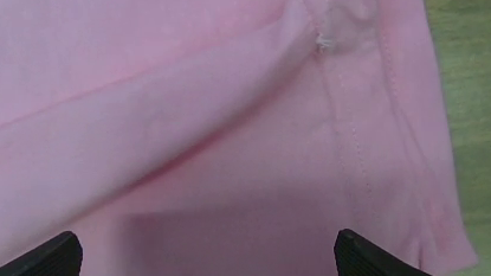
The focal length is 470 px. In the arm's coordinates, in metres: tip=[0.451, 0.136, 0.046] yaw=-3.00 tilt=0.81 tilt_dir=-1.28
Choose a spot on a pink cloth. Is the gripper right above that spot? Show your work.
Pink cloth: pixel (187, 81)
Spot straight below the gripper: (218, 227)
Gap right in the image ≈ -0.010 m
Gap up in the image ≈ 0.055 m
Image right, in the arm's axes = (cos(yaw), sin(yaw)) = (cos(-3.00), sin(-3.00)) = (-0.990, -0.141)
Image up, in the arm's axes = (-sin(yaw), cos(yaw)) = (0.141, -0.990)
Move = gap right · image right + gap up · image up = -0.010 · (-0.990, -0.141) + 0.055 · (0.141, -0.990) = (0.018, -0.053) m
Goal = tip + move = (0.451, 0.136) + (0.018, -0.053) = (0.469, 0.083) m
Length of the move = √(0.018² + (-0.053)²) = 0.056 m
Lined up (within 0.02 m)? 0.056 ≥ 0.02, so no
